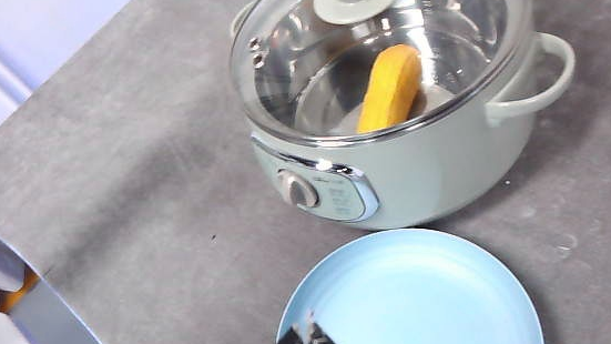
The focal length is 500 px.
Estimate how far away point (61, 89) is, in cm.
77.2
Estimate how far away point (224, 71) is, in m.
0.655
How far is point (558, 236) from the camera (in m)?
0.399
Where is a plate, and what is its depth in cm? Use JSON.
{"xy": [426, 312], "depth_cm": 39.7}
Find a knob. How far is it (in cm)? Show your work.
Location: (298, 192)
Opposite edges: (279, 181), (318, 201)
Size in the image = √((318 - 279)² + (201 - 181)²) = 44 px
Actual size ≈ 3.6 cm
Depth = focal length × actual size / size in the image = 500 × 3.6 / 44 = 40.9 cm
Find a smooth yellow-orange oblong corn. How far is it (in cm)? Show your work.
Location: (394, 81)
Opposite edges: (368, 85), (413, 96)
Size in the image = √((413 - 368)² + (96 - 85)²) = 46 px
Actual size ≈ 4.1 cm
Depth = focal length × actual size / size in the image = 500 × 4.1 / 46 = 44.6 cm
